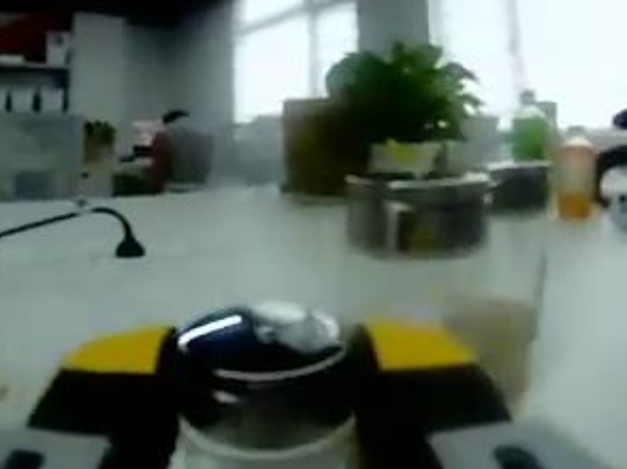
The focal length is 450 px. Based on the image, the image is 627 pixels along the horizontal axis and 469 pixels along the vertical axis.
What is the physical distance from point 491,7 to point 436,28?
0.42 m

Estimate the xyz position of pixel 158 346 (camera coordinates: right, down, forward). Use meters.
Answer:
(-0.038, 0.030, 0.106)

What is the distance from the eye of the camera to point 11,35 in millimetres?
3752

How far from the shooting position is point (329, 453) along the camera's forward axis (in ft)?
0.34

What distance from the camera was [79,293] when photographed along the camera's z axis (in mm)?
359

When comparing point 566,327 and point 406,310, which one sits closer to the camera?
point 406,310

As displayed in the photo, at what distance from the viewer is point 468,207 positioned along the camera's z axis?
141 millimetres

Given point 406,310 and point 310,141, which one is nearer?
point 406,310

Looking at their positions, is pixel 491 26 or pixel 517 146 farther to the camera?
pixel 491 26

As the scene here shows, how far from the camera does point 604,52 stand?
1840 millimetres

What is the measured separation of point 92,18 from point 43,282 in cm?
522.1

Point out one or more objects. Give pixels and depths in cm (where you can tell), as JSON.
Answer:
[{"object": "black cable", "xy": [131, 246]}, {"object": "seasoning bottle", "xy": [263, 467], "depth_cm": 10.0}, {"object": "potted plant", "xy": [404, 105], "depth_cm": 94.5}]

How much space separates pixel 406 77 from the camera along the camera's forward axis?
3.059ft

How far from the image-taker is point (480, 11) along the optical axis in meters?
2.31

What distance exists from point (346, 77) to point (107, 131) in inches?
94.83

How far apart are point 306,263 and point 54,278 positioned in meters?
0.27

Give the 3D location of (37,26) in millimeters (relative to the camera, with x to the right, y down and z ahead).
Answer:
(-3149, -2221, 3937)

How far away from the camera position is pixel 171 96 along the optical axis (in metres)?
5.16
